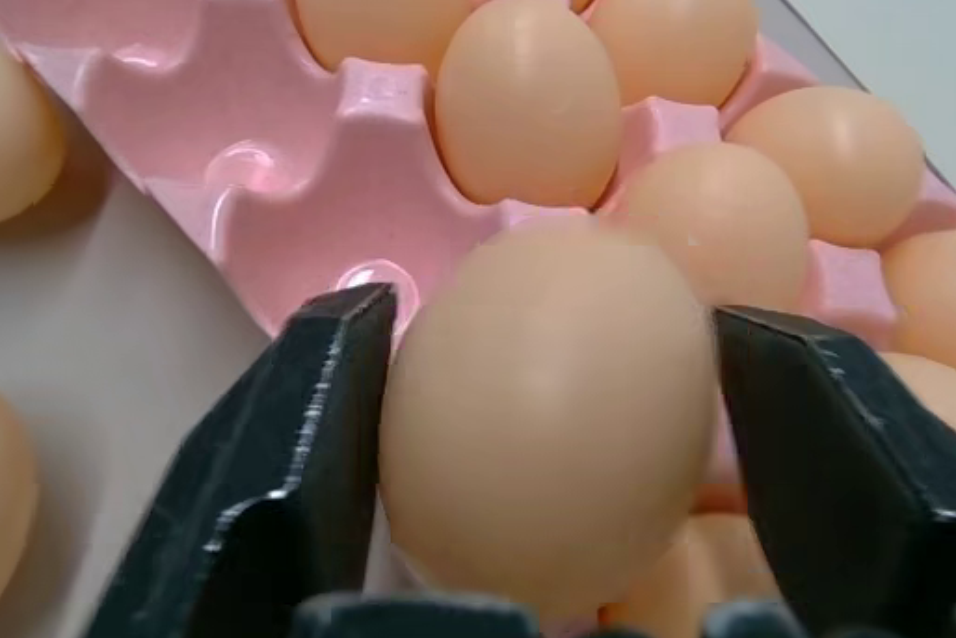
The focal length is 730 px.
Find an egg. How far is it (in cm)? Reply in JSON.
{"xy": [547, 404], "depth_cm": 7.7}
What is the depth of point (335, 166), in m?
0.139
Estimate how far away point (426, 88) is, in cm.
14.5
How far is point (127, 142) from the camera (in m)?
0.142
